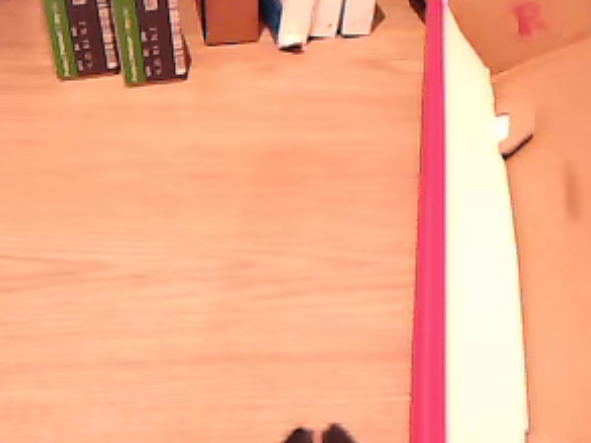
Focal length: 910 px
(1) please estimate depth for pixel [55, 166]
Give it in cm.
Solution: Roughly 40.2 cm
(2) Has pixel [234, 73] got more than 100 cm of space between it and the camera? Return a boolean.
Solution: False
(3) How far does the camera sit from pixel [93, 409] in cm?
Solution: Roughly 28.5 cm
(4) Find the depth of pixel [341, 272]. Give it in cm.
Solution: Roughly 33.8 cm
